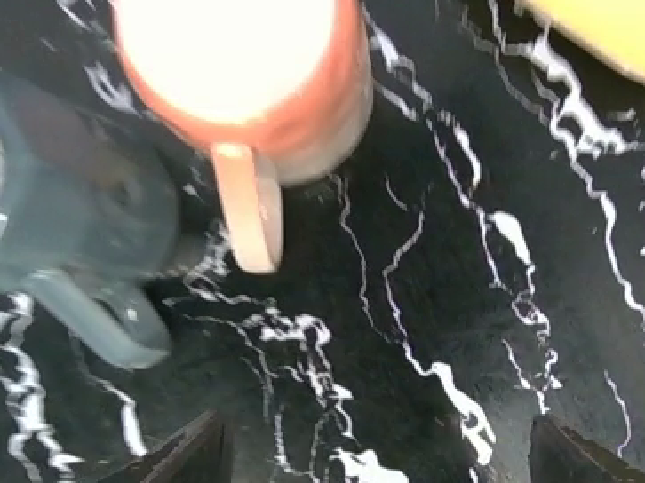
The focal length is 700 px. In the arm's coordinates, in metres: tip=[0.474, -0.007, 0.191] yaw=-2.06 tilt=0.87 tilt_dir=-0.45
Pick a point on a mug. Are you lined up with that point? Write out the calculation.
Mug: pixel (260, 75)
Spot straight below the gripper: (404, 384)
Gap right in the image ≈ -0.043 m
Gap up in the image ≈ 0.108 m
Image right, in the arm's axes = (cos(yaw), sin(yaw)) = (cos(-2.06), sin(-2.06)) = (-0.470, -0.883)
Image up, in the arm's axes = (-sin(yaw), cos(yaw)) = (0.883, -0.470)
Move = gap right × image right + gap up × image up = -0.043 × (-0.470, -0.883) + 0.108 × (0.883, -0.470) = (0.116, -0.013) m
Target = tip + move = (0.474, -0.007) + (0.116, -0.013) = (0.590, -0.020) m
Length of the move = √(0.116² + (-0.013)²) = 0.117 m
Lined up (within 0.02 m)? 0.117 ≥ 0.02, so no
